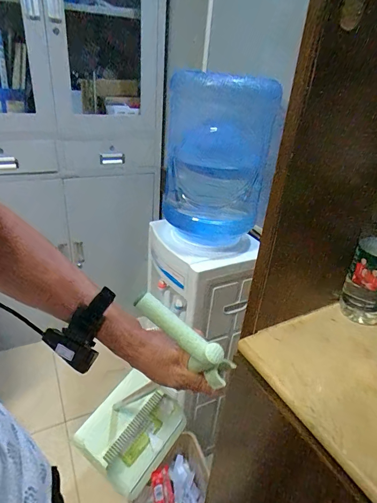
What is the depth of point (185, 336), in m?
0.371
